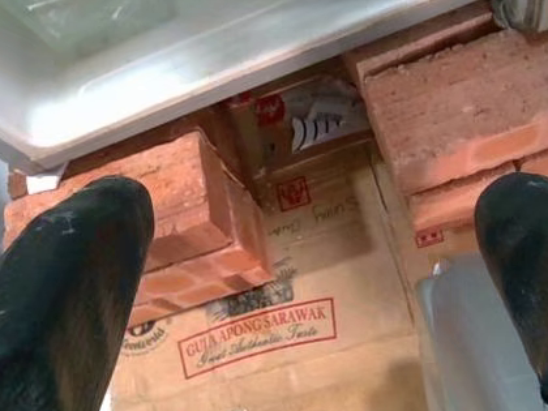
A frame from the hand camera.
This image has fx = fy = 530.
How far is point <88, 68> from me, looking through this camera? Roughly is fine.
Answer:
It's roughly 479 mm from the lens.
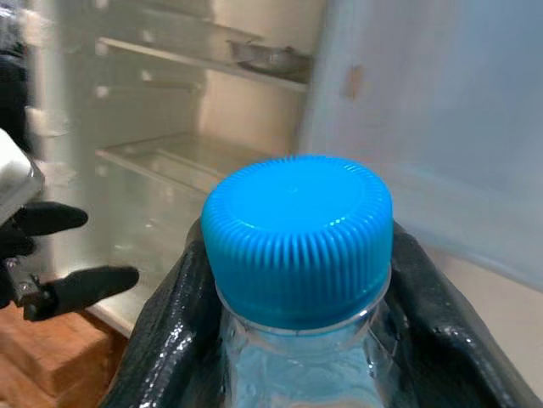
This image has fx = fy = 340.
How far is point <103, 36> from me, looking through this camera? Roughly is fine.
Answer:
It's roughly 522 mm from the lens.
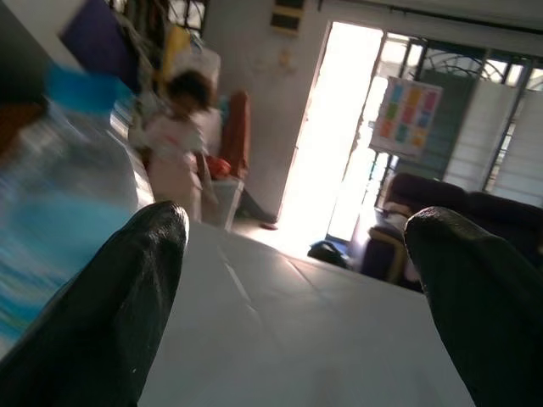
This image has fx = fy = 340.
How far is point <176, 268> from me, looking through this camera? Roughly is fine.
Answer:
It's roughly 90 mm from the lens.
